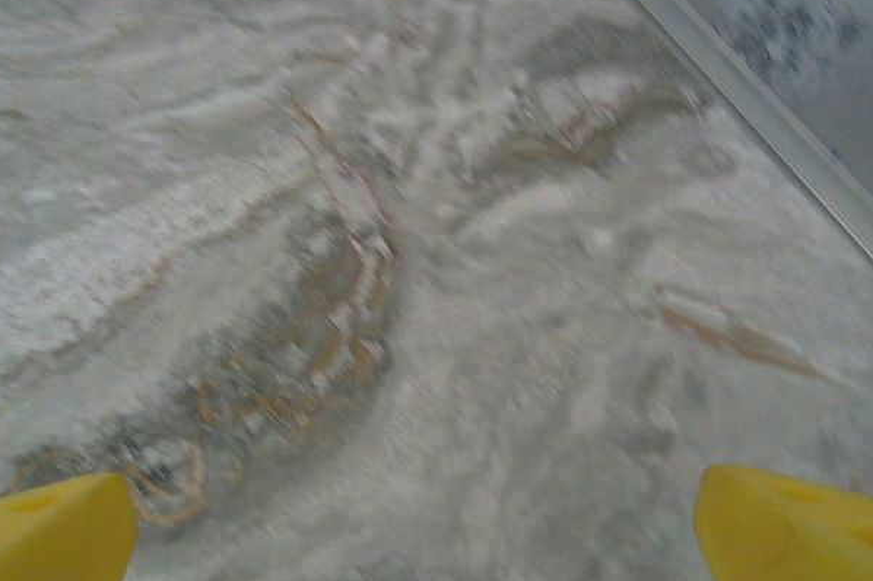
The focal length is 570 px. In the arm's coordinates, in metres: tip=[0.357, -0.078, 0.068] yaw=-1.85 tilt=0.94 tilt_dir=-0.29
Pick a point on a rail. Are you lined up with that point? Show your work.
Rail: at (736, 85)
Where the gripper would land if it went straight down: (413, 528)
Offset right in the image ≈ 0.139 m
Offset up in the image ≈ 0.169 m
Image right, in the arm's axes = (cos(yaw), sin(yaw)) = (cos(-1.85), sin(-1.85)) = (-0.276, -0.961)
Image up, in the arm's axes = (-sin(yaw), cos(yaw)) = (0.961, -0.276)
Move = offset right * image right + offset up * image up = 0.139 * (-0.276, -0.961) + 0.169 * (0.961, -0.276) = (0.124, -0.180) m
Goal = tip + move = (0.357, -0.078) + (0.124, -0.180) = (0.481, -0.258) m
Distance to move = sqrt(0.124^2 + (-0.180)^2) = 0.219 m
Lined up (within 0.02 m)? 0.219 >= 0.02, so no
